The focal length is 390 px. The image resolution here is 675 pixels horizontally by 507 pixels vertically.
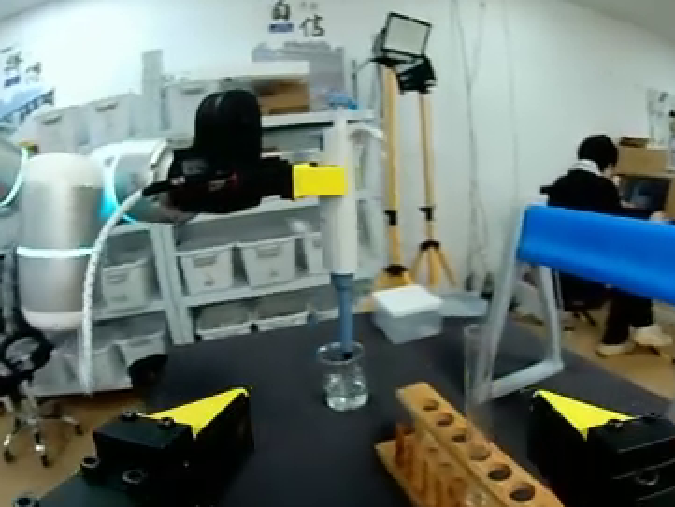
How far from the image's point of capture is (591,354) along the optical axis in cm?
180.4

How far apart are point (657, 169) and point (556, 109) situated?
4.125ft

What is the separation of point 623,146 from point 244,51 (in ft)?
10.197

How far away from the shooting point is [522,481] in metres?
0.244

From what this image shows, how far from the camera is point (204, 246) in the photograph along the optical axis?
2102 millimetres

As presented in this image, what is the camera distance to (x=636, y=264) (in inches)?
11.09

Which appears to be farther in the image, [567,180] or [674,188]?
[674,188]

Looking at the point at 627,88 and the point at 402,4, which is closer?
the point at 402,4

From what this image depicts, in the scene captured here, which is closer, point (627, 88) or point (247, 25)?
point (247, 25)

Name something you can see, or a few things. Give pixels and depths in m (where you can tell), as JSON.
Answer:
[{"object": "rack", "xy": [470, 496], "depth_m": 0.284}, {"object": "beaker", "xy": [339, 376]}]

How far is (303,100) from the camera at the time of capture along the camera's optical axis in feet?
6.793

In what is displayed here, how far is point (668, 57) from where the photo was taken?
118.89 inches

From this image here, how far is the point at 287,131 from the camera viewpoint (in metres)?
2.317

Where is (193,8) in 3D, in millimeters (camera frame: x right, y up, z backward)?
(-992, 1569, -2087)

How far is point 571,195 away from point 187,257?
1.810 m

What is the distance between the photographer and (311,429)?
48.9 centimetres

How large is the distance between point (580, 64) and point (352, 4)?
2.143 metres

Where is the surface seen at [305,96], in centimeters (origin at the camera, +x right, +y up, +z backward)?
(-19.5, 86.9, -207.3)
